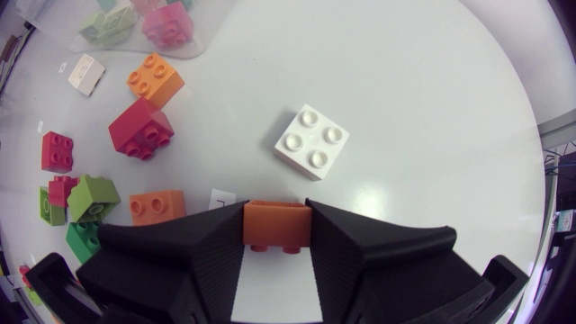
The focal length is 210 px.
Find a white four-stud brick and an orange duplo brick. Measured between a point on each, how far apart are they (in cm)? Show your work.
White four-stud brick: pixel (312, 141), depth ≈ 11.0 cm
Orange duplo brick: pixel (277, 226), depth ≈ 8.5 cm
Difference in the image plane ≈ 4.2 cm
Depth difference = 11.0 − 8.5 = 2.5 cm
Distance = √(difference in the image plane² + depth difference²) = √(4.2² + 2.5²) = 4.9 cm
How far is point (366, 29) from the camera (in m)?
0.152
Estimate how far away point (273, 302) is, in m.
0.108
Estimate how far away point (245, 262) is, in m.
0.112
